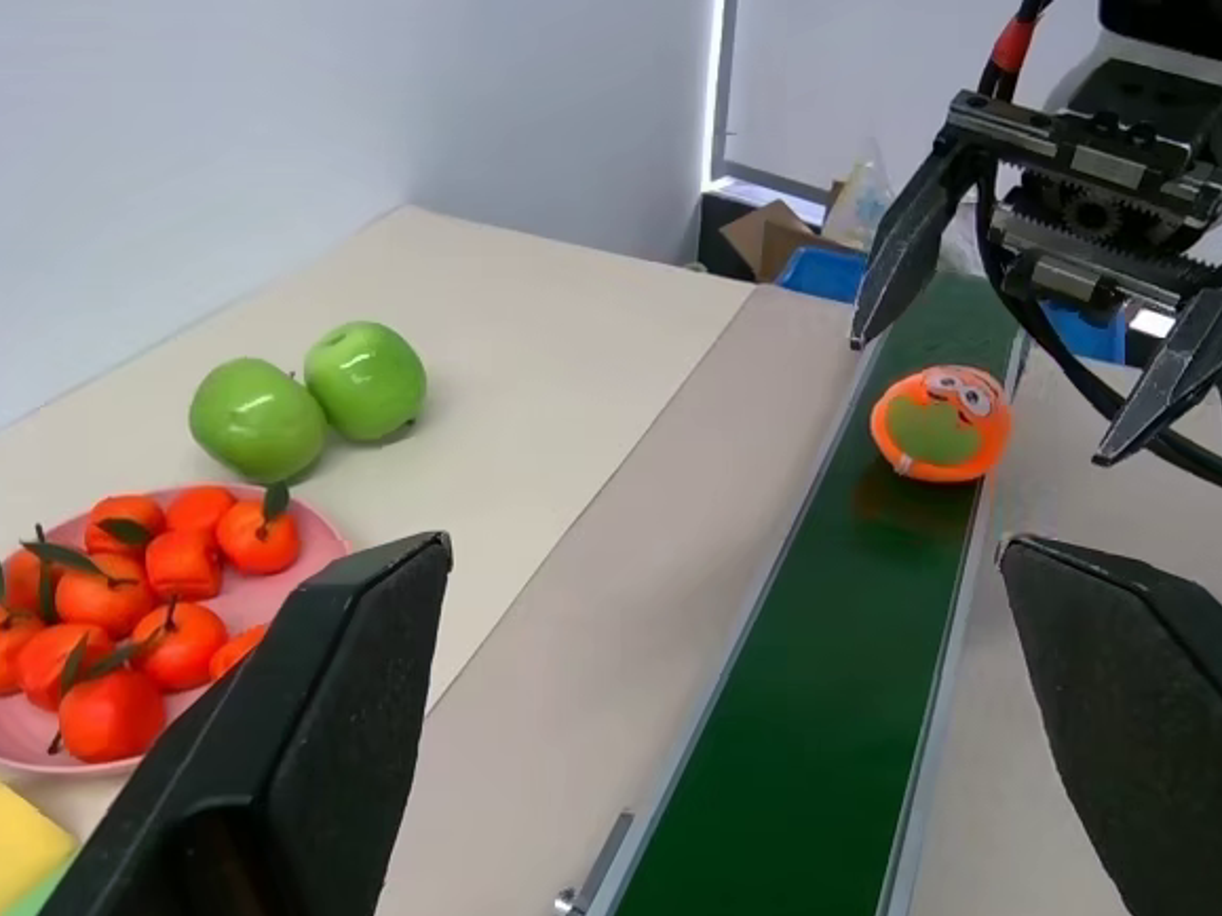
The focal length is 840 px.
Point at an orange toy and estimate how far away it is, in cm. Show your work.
Pixel: (940, 423)
Endpoints: (870, 424), (1009, 424)
Size in the image = 1009 - 870 = 139 px
Real size ≈ 6.6 cm
Distance = focal length · real size / size in the image = 840 · 6.6 / 139 = 39.9 cm
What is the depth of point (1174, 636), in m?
0.07
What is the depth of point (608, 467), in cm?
53.2
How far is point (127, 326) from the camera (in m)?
0.60
